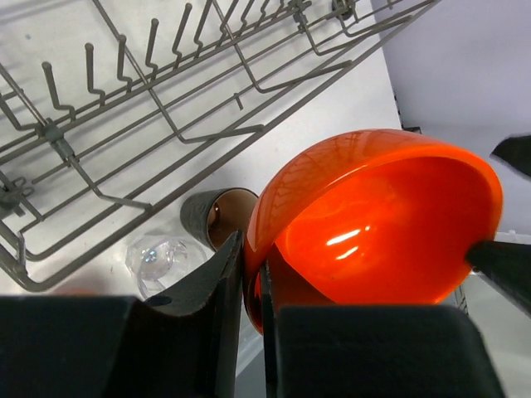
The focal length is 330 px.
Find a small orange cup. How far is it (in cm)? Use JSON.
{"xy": [377, 213], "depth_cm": 17.6}
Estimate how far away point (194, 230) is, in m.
0.320
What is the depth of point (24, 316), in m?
0.032
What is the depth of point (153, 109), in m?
0.331
